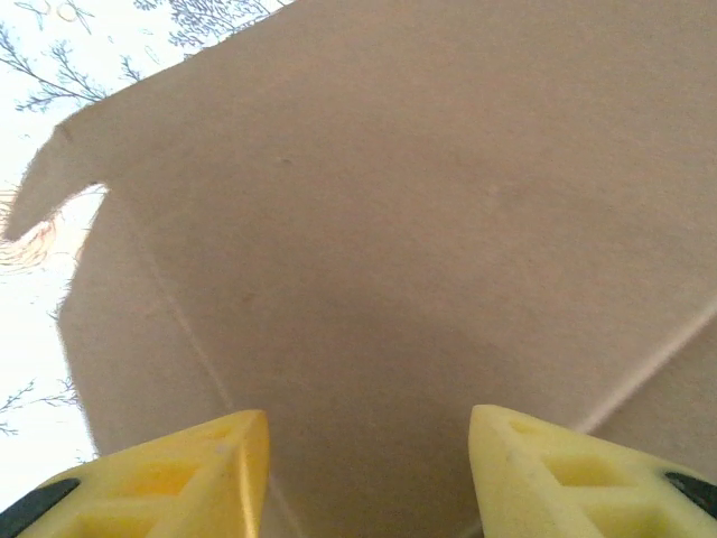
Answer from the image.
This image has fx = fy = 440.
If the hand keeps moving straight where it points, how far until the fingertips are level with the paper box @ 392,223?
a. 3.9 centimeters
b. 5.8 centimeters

b. 5.8 centimeters

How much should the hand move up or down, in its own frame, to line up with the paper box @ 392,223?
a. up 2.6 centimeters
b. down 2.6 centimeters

a. up 2.6 centimeters

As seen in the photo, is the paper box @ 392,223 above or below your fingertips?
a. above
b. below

a. above

